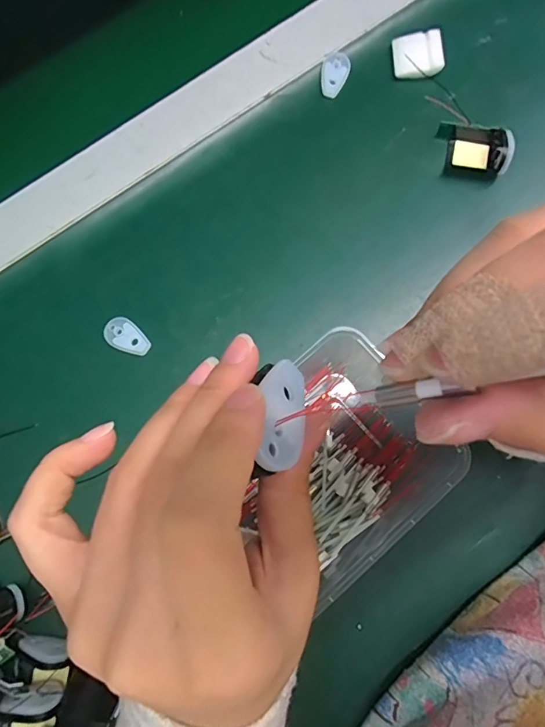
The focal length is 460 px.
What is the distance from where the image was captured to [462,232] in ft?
1.126

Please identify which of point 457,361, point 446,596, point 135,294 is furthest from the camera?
point 135,294

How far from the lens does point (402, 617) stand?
0.293m

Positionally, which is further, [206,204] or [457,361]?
[206,204]

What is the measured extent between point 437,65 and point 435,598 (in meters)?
0.386

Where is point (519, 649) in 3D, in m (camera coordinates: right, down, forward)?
(0.122, 0.140, 0.226)

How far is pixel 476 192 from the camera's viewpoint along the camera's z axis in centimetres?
34.5

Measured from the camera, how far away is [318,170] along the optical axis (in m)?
0.358

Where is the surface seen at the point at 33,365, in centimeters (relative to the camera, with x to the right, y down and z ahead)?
(-17.7, 0.2, 34.0)

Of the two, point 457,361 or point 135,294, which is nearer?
point 457,361

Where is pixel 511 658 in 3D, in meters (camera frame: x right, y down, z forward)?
(0.119, 0.146, 0.228)

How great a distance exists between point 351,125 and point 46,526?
353mm

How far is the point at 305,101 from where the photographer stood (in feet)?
1.198

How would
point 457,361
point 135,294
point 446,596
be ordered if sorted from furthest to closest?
point 135,294 → point 446,596 → point 457,361

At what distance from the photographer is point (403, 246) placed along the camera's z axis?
34.4 centimetres

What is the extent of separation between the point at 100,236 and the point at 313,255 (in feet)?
0.534

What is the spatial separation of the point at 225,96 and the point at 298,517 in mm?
344

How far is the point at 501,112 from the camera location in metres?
0.362

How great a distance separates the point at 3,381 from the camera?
1.112 feet

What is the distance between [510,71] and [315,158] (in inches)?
6.97

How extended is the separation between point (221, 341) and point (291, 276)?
7.1 cm

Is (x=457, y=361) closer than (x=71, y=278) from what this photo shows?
Yes

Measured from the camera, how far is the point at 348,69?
364 millimetres
